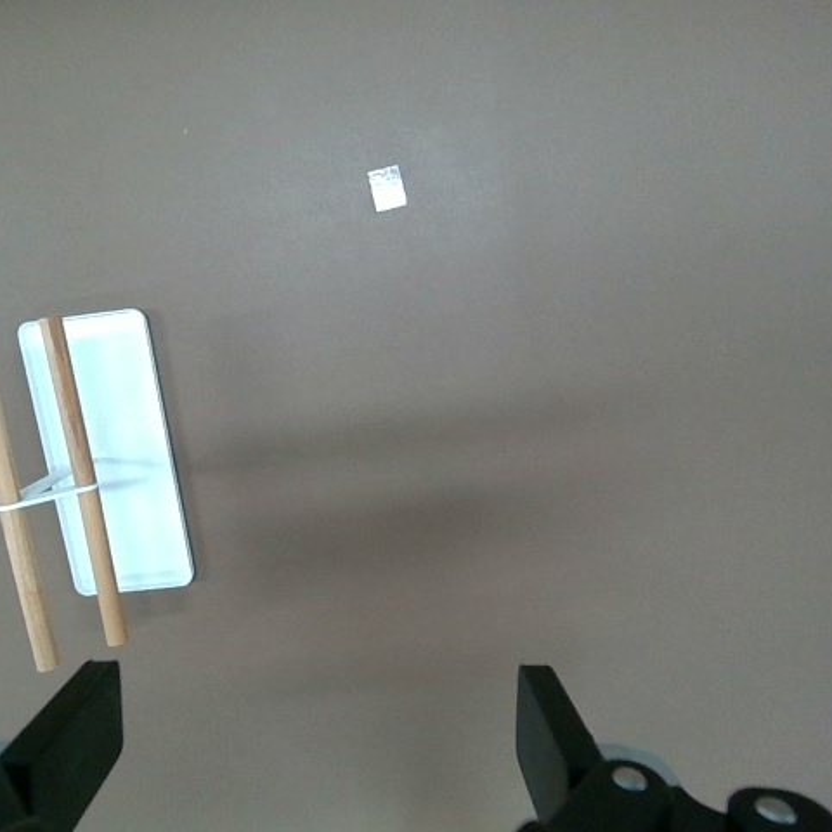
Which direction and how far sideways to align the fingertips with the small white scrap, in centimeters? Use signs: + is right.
+2.8
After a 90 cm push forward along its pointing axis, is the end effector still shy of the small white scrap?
no
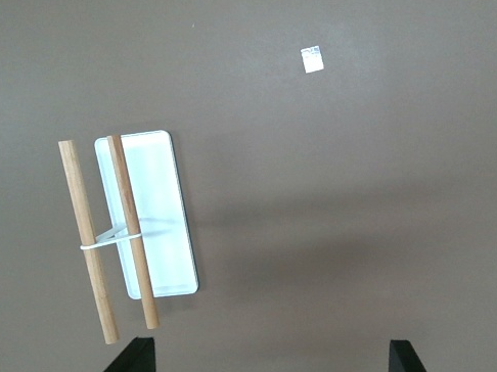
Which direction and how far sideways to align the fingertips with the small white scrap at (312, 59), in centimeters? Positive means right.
+2.8
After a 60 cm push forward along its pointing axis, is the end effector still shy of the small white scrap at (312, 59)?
no
